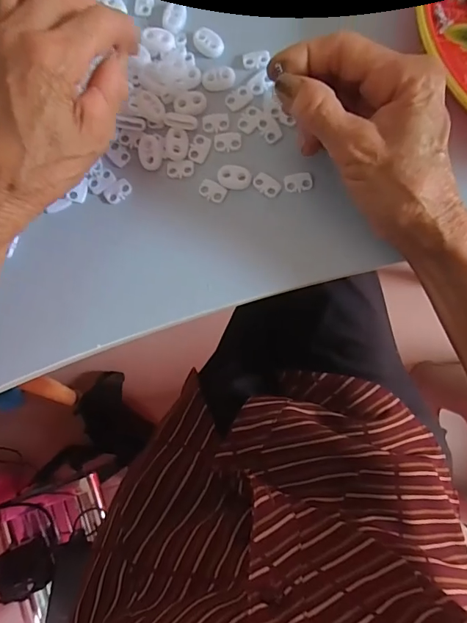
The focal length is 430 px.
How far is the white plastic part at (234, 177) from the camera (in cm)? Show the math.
Edges: (216, 177), (251, 177)
Real span ≈ 2.3 cm
Apparent span = 251 − 216 = 35 px
Depth = focal length × real span / apparent span = 430 × 2.3 / 35 = 28.3 cm
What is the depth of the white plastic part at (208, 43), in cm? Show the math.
Edges: (193, 43), (223, 43)
Real span ≈ 2.1 cm
Apparent span = 223 − 193 = 30 px
Depth = focal length × real span / apparent span = 430 × 2.1 / 30 = 30.1 cm
